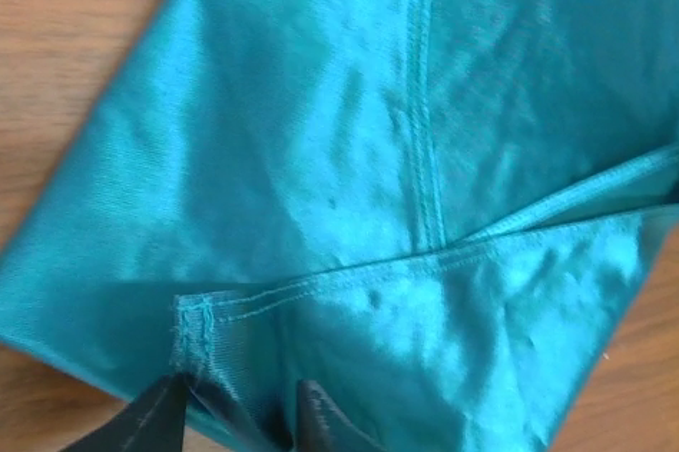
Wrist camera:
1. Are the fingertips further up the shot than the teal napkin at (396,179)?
no
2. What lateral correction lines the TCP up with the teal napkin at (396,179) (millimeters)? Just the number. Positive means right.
54
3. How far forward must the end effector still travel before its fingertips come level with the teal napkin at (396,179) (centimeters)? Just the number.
8.4
